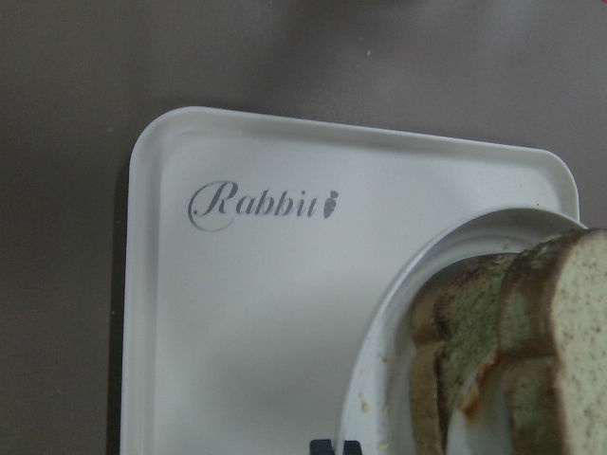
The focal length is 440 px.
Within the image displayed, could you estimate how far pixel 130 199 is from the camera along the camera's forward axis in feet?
0.729

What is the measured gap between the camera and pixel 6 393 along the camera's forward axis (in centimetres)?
20.0

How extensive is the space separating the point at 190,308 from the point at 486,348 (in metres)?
0.145

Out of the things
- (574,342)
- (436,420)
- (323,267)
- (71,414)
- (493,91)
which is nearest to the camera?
(574,342)

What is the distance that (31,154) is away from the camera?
0.212 m

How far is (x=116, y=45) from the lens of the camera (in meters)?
0.230

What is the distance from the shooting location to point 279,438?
0.793ft

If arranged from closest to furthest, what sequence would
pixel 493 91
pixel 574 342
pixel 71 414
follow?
pixel 574 342 → pixel 71 414 → pixel 493 91

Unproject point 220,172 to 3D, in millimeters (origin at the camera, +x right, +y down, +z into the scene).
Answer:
(-46, -31, 242)

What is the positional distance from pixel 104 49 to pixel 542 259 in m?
0.224

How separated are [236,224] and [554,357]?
0.163 meters

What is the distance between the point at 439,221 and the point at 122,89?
0.675 feet

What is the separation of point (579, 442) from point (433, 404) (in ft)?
0.163

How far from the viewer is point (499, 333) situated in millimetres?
146

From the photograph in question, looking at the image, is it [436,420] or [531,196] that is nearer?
[436,420]

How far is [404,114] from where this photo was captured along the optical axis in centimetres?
29.2

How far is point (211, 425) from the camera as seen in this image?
0.230 metres

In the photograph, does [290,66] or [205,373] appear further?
[290,66]

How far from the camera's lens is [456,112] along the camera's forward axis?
30.8 centimetres

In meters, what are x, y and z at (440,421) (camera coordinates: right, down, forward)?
(0.050, 0.071, 0.163)

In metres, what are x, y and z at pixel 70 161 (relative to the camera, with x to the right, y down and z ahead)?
(-0.115, -0.034, 0.218)

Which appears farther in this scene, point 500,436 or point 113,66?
point 113,66

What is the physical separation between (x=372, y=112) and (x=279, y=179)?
0.262 ft
